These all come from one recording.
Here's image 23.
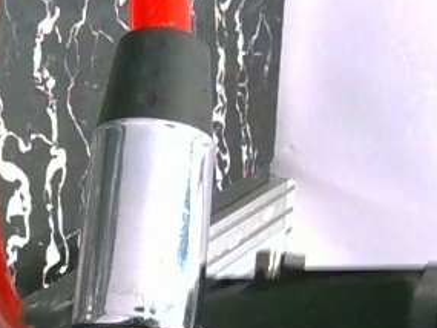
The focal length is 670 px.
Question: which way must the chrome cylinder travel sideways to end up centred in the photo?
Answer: Right.

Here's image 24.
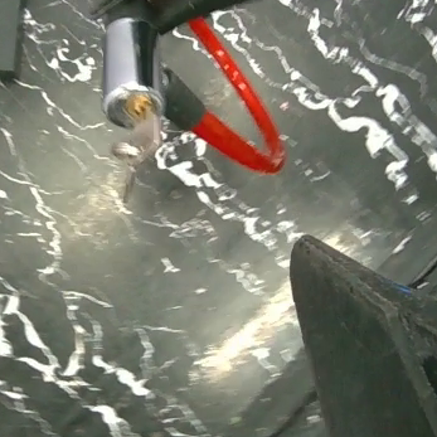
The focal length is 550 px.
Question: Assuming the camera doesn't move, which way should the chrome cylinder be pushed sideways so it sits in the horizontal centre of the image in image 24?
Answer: Right.

